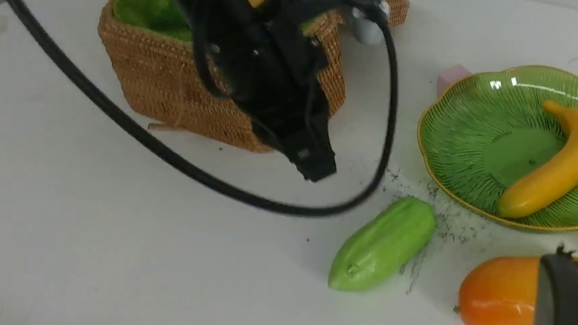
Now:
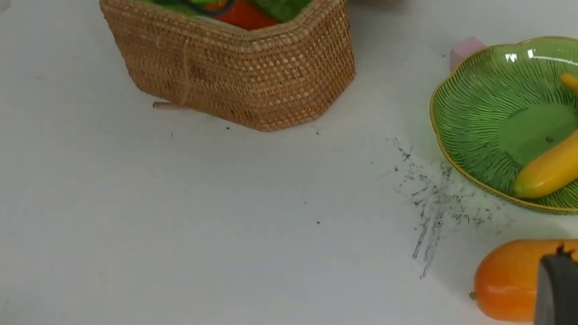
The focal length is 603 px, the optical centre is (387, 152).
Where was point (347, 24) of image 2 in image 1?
[338, 50]
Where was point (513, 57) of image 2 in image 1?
[498, 84]
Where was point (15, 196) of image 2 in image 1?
[9, 214]
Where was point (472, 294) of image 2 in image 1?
[456, 308]
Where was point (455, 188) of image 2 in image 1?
[440, 207]
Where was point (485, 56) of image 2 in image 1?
[470, 83]
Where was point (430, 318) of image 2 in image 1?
out of view
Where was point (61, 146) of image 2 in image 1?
[56, 165]
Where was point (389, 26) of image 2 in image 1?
[379, 53]
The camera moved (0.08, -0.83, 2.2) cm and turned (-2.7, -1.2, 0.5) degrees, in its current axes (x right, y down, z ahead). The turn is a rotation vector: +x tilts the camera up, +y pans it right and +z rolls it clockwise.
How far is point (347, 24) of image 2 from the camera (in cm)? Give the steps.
In image 1: (338, 50)
Lens distortion: small
Without the rotation = (338, 50) rotated by (2.7, 1.2, -0.5) degrees = (349, 21)
Shift in y = 21 − 24 = -3 px, too small to triangulate
Depth ≈ 65.2 cm
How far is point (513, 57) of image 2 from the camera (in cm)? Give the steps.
In image 1: (498, 84)
Lens distortion: small
Without the rotation = (498, 84) rotated by (2.7, 1.2, -0.5) degrees = (511, 54)
Shift in y = 54 − 57 = -3 px, too small to triangulate
Depth ≈ 68.3 cm
